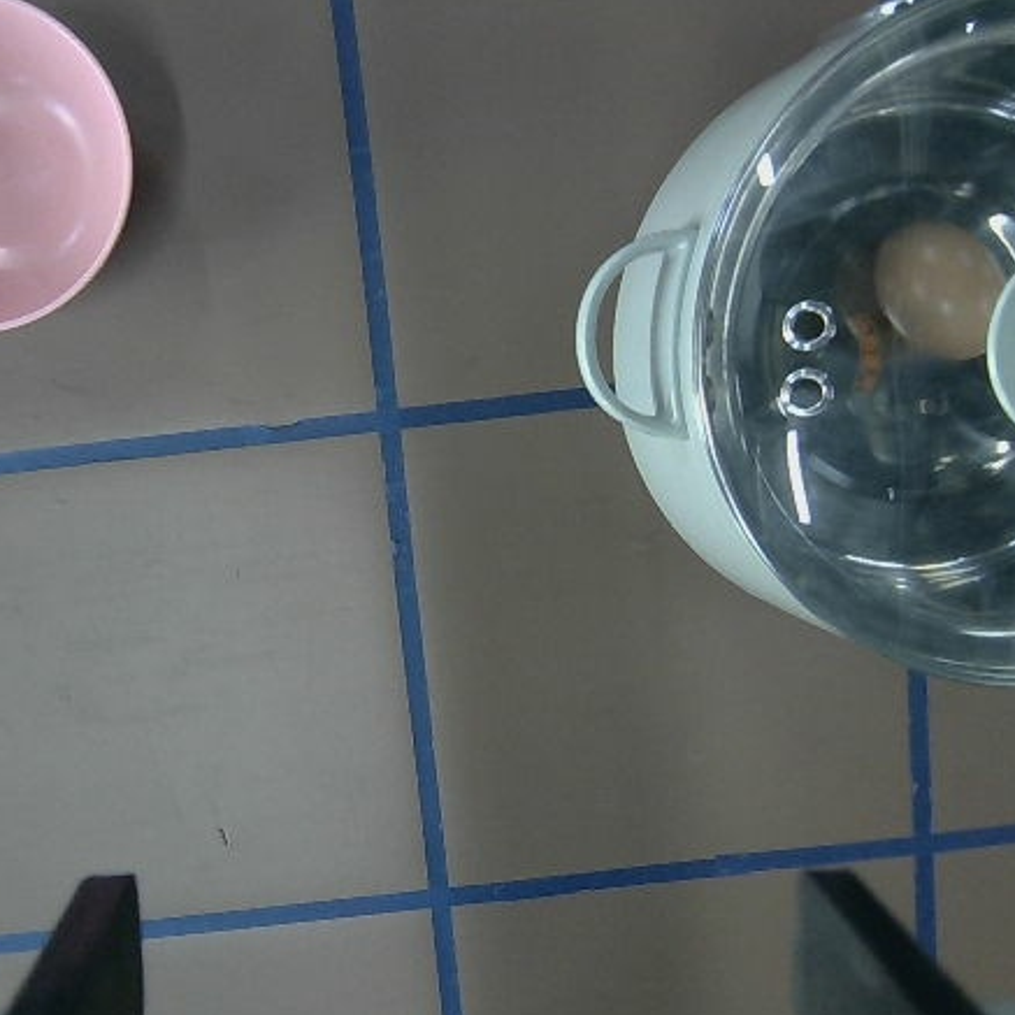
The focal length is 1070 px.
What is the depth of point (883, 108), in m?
0.403
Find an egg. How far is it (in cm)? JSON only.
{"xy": [937, 277], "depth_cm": 41.3}
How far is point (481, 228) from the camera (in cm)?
48.8
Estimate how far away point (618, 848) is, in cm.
52.9
